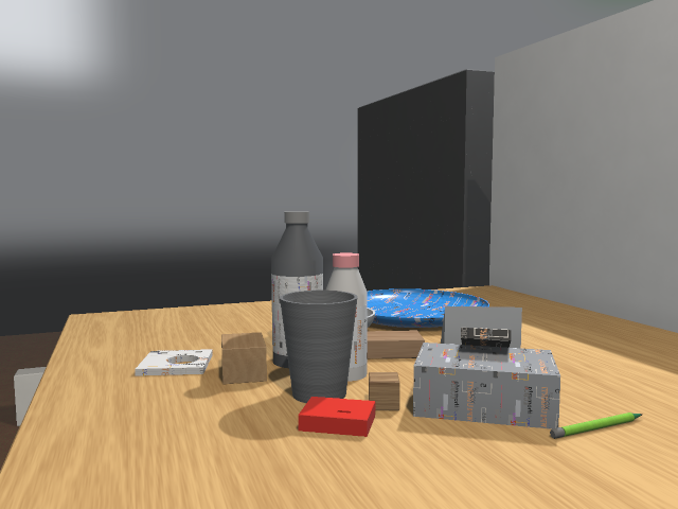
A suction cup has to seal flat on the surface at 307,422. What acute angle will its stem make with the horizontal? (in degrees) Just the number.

0

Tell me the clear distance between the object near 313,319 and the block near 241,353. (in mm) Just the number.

41

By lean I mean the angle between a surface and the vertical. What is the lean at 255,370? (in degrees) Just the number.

0

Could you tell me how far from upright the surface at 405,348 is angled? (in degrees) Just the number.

0

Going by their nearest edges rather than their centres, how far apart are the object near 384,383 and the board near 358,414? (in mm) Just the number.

12

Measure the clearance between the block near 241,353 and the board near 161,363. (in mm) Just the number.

18

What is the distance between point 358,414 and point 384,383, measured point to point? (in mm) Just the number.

54

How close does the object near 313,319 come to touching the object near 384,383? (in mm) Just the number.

21

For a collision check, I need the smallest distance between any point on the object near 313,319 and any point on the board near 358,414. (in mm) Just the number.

17

